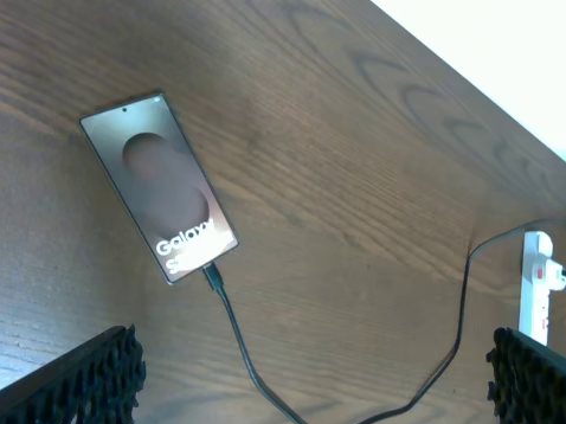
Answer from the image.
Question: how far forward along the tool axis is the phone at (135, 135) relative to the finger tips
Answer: It's 26.8cm.

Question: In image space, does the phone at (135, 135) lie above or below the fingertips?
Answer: In the photo, the phone at (135, 135) is above the fingertips.

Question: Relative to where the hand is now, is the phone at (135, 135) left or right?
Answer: Left, judging by the image.

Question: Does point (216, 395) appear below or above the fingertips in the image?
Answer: Point (216, 395) appears below the fingertips in the image.

